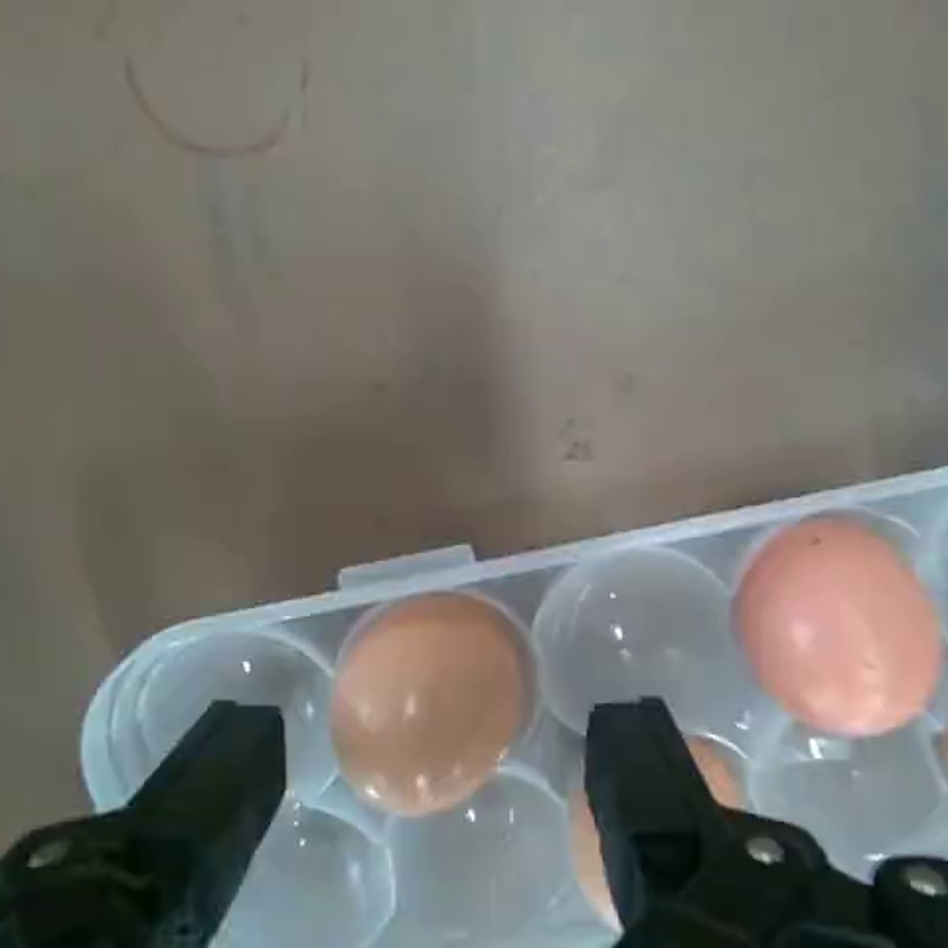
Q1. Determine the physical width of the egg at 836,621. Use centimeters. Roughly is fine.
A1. 4 centimetres

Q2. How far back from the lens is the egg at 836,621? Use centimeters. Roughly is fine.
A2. 16 centimetres

